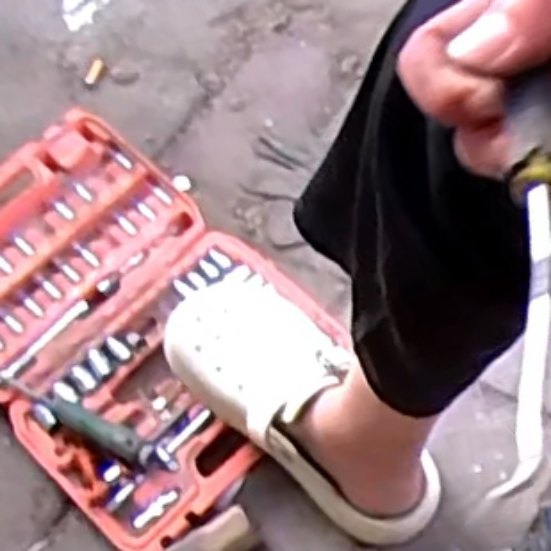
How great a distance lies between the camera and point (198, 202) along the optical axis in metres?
1.044

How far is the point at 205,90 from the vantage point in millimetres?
1113

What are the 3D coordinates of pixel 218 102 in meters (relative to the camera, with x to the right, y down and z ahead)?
(-0.058, -0.177, 1.101)

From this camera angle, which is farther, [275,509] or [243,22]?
[243,22]

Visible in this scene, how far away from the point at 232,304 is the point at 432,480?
214mm

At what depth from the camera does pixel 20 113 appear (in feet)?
3.716

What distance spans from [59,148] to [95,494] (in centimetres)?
34.6

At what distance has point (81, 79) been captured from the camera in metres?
1.161

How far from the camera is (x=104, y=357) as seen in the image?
945 mm

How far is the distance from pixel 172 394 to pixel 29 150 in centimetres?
29.2

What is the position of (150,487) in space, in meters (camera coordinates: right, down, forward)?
(-0.097, 0.168, 0.882)

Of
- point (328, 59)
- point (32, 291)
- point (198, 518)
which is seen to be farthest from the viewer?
point (328, 59)

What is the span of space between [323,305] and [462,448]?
0.560ft

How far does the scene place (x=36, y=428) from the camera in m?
0.926

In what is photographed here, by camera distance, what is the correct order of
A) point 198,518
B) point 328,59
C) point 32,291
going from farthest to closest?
1. point 328,59
2. point 32,291
3. point 198,518

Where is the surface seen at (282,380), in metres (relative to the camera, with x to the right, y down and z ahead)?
(0.006, 0.079, 0.817)

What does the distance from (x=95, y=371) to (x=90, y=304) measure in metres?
0.069

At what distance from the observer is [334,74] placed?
3.620 ft

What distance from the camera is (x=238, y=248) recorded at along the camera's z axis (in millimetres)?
985

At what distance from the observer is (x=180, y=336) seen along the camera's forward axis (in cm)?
85.5

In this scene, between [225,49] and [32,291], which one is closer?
[32,291]

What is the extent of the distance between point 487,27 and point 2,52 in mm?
1026

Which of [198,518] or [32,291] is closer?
[198,518]
